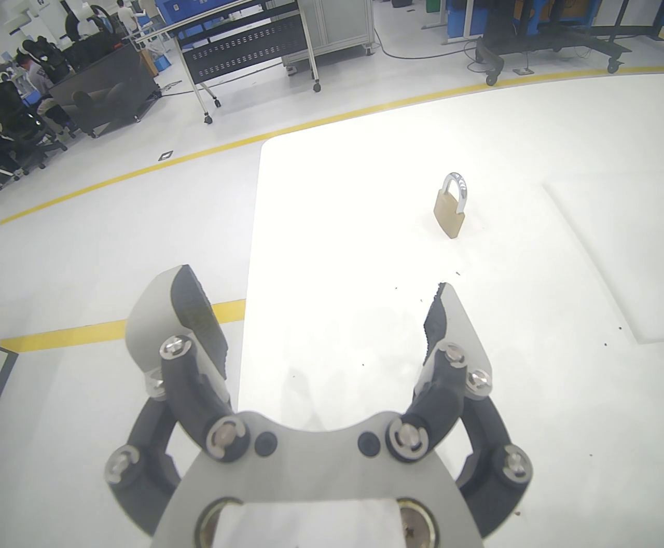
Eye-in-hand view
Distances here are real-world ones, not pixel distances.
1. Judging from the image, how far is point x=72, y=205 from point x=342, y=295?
~117.5in.
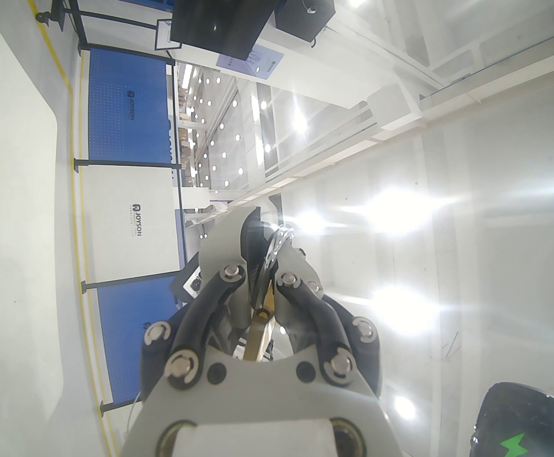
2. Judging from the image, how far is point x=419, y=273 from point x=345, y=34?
~160.6in.
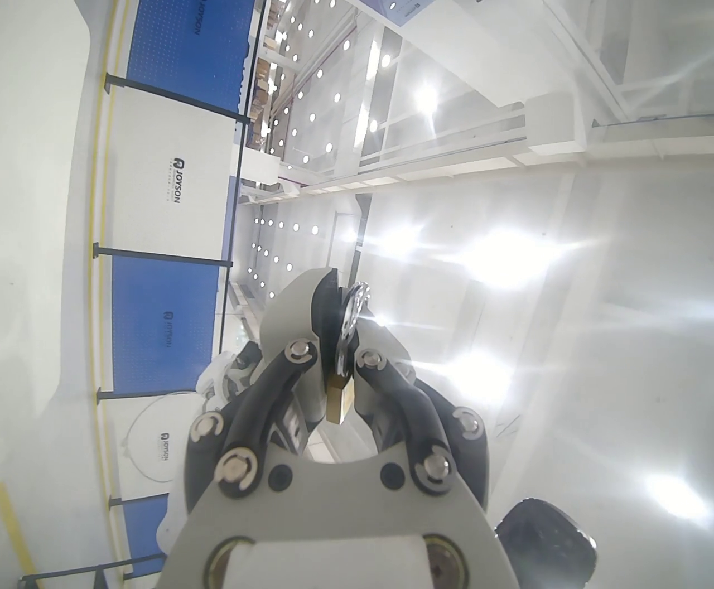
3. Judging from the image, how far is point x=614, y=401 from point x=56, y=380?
~169.2in.
